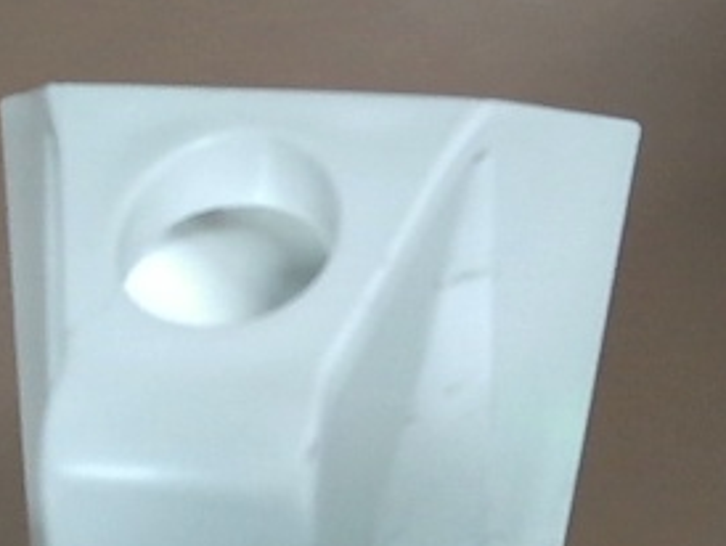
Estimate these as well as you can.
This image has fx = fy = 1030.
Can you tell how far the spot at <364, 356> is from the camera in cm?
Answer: 10.0
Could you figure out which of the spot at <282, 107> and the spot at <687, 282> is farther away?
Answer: spot at <687, 282>
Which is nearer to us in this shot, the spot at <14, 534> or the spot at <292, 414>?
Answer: spot at <292, 414>
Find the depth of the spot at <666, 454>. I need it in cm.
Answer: 55.3
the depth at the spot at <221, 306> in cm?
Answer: 10.6
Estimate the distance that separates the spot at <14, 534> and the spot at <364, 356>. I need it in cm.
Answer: 45.8
